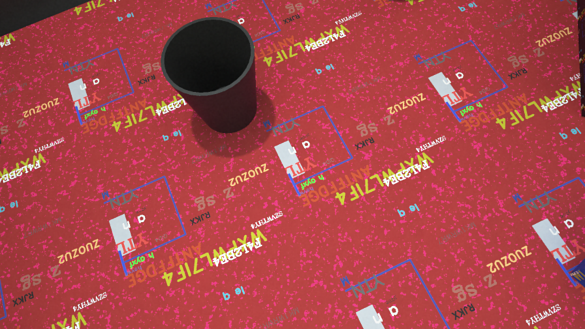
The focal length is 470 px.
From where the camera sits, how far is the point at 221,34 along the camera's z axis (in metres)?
0.42

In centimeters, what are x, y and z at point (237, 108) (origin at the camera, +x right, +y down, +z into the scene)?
(-5.0, -5.1, 42.3)

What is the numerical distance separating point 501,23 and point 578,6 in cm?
8.1

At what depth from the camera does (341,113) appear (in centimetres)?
46.8

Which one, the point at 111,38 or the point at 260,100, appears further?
the point at 111,38

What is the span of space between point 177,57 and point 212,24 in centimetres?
4.4

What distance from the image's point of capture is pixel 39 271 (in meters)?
0.43

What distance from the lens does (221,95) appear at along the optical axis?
0.39m

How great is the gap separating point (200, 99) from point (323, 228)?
158mm

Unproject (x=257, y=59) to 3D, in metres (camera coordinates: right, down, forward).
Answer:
(-0.038, -0.114, 0.502)

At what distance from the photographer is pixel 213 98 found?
388 mm

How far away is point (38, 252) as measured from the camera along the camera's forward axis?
437 millimetres

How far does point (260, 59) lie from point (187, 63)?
0.307ft

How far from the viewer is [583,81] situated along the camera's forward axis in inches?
17.77

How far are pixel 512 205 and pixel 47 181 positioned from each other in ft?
1.46

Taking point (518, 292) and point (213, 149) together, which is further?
point (213, 149)

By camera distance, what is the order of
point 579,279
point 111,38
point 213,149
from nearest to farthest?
1. point 579,279
2. point 213,149
3. point 111,38

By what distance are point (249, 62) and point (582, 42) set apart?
337mm

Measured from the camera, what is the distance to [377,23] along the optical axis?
507 mm

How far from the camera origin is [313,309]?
1.299ft

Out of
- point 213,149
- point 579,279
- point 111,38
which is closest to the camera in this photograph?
point 579,279

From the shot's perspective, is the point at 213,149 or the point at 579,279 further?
the point at 213,149

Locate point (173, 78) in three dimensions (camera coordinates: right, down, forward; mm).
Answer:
(-104, -76, 410)
